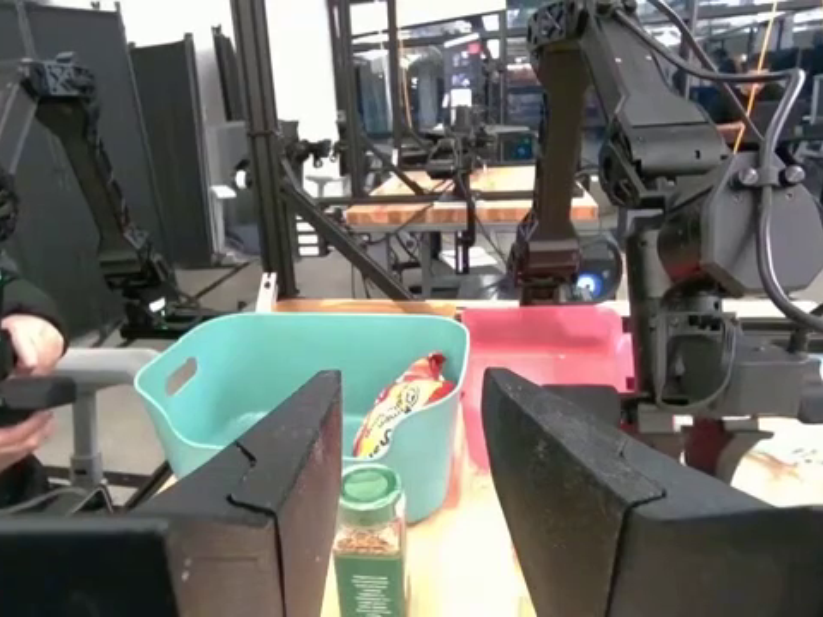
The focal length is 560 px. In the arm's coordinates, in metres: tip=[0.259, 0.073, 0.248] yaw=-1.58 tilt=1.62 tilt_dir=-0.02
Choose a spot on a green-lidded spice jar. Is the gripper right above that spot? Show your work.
Green-lidded spice jar: pixel (367, 549)
Going straight down, the gripper lands: below the image
Offset right in the image ≈ -0.032 m
Offset up in the image ≈ 0.168 m
Image right, in the arm's axes = (cos(yaw), sin(yaw)) = (cos(-1.58), sin(-1.58)) = (-0.009, -1.000)
Image up, in the arm's axes = (-sin(yaw), cos(yaw)) = (1.000, -0.009)
Move = offset right × image right + offset up × image up = -0.032 × (-0.009, -1.000) + 0.168 × (1.000, -0.009) = (0.168, 0.030) m
Target = tip + move = (0.259, 0.073) + (0.168, 0.030) = (0.427, 0.103) m
Distance to move = √(0.168² + 0.030²) = 0.171 m
Lined up (within 0.02 m)? 0.171 ≥ 0.02, so no
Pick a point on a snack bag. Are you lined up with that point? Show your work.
Snack bag: pixel (420, 388)
Going straight down, the gripper lands: below the image
Offset right in the image ≈ 0.015 m
Offset up in the image ≈ 0.323 m
Image right, in the arm's axes = (cos(yaw), sin(yaw)) = (cos(-1.58), sin(-1.58)) = (-0.009, -1.000)
Image up, in the arm's axes = (-sin(yaw), cos(yaw)) = (1.000, -0.009)
Move = offset right × image right + offset up × image up = 0.015 × (-0.009, -1.000) + 0.323 × (1.000, -0.009) = (0.323, -0.018) m
Target = tip + move = (0.259, 0.073) + (0.323, -0.018) = (0.582, 0.055) m
Distance to move = √(0.323² + (-0.018)²) = 0.324 m
Lined up (within 0.02 m)? 0.324 ≥ 0.02, so no
